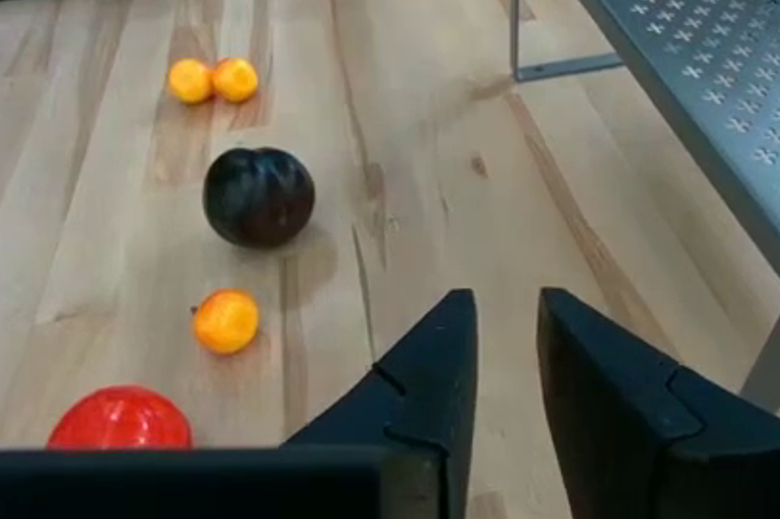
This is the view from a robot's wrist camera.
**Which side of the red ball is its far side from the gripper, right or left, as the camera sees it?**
left

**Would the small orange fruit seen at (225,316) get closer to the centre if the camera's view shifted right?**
no

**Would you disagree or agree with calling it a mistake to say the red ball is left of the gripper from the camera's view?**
disagree

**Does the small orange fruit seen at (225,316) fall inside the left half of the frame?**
yes

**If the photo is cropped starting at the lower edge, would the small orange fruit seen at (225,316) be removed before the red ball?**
no

